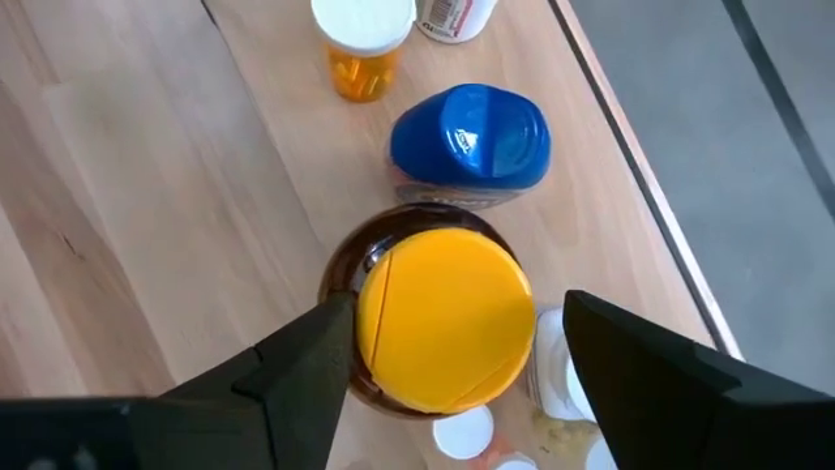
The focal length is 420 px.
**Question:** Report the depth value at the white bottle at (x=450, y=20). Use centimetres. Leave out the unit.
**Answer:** 24

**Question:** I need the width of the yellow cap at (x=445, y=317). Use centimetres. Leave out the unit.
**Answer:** 4

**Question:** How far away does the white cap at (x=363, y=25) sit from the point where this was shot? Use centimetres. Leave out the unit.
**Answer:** 18

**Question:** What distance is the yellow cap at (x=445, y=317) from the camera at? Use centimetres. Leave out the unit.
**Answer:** 10

